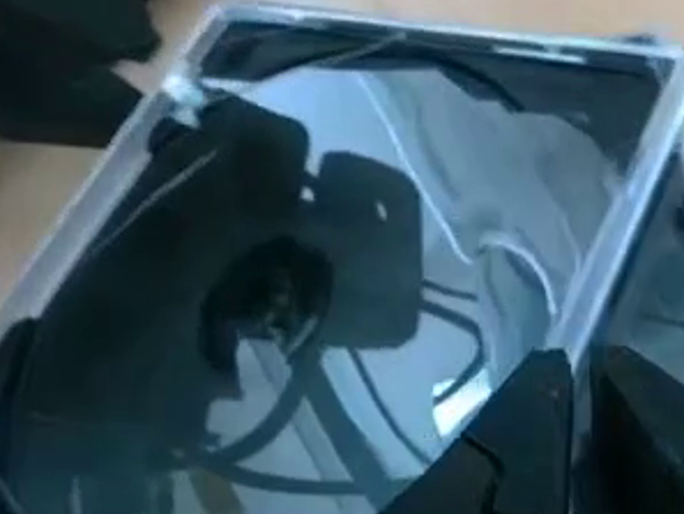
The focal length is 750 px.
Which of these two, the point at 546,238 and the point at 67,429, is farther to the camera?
the point at 67,429

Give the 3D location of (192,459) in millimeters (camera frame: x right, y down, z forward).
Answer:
(-27, 38, 151)

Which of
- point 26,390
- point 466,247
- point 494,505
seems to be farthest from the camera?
point 26,390

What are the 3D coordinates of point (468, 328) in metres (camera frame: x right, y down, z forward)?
(0.024, 0.013, 0.137)

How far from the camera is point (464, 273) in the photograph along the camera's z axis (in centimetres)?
14.2

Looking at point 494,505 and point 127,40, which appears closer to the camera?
point 494,505

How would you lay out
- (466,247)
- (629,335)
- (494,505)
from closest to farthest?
1. (494,505)
2. (629,335)
3. (466,247)

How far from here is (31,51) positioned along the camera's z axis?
0.717 ft

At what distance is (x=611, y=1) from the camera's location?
0.171 metres

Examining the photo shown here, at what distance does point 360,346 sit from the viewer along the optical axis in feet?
0.483

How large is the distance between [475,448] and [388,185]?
0.091 metres

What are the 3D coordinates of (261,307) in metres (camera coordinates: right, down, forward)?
(-0.016, 0.010, 0.160)

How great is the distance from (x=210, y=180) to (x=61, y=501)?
0.070m

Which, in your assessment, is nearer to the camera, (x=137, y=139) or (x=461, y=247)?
(x=461, y=247)

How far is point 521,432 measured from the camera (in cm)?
7.4

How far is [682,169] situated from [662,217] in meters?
0.011

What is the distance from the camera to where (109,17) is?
0.619 feet

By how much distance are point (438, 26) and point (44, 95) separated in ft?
0.368

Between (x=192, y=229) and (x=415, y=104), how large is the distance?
5.6 centimetres

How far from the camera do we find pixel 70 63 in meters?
0.215

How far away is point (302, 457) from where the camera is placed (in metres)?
0.142

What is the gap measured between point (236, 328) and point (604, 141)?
0.273ft

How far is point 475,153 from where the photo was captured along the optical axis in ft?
0.492
